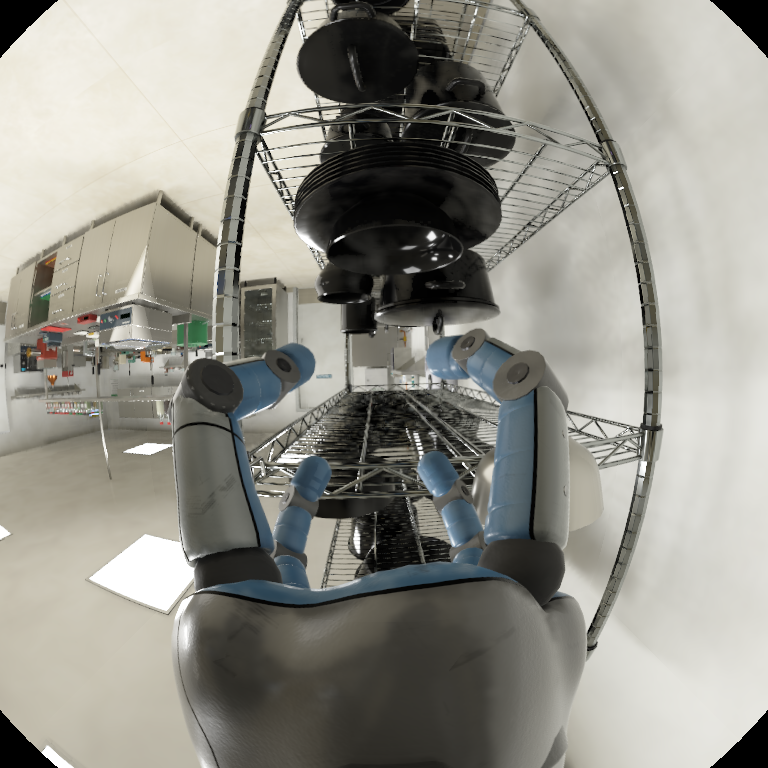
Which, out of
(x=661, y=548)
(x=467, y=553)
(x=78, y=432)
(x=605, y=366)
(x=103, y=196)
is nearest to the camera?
(x=467, y=553)

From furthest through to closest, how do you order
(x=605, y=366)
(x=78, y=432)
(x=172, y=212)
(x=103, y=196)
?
(x=78, y=432)
(x=172, y=212)
(x=103, y=196)
(x=605, y=366)

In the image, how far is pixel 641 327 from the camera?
37.9 cm

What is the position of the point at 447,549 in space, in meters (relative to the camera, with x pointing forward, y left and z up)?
(0.709, -0.168, -0.437)

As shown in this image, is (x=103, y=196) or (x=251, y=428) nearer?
(x=103, y=196)

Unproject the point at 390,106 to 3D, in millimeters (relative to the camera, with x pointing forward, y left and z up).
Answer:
(232, -7, 302)

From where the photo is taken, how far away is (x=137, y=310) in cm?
157.5

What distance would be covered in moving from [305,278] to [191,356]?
8.625 ft

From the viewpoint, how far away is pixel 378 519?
2.970ft

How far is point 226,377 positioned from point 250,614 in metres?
0.051

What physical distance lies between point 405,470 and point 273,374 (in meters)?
1.365

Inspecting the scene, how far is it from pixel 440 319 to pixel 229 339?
0.509 m

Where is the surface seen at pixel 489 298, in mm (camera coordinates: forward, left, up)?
(619, -231, 187)

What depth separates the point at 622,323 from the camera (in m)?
0.427

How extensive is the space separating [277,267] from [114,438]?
14.343ft

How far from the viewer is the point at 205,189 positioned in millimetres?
1708

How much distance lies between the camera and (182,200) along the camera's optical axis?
5.767 ft

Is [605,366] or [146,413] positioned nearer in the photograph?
[605,366]

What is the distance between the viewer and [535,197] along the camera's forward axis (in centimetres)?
64.6

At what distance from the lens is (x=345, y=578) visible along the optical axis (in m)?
1.315

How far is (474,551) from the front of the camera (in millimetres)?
99

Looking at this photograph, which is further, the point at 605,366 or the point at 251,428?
the point at 251,428

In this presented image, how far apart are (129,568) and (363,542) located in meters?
1.472
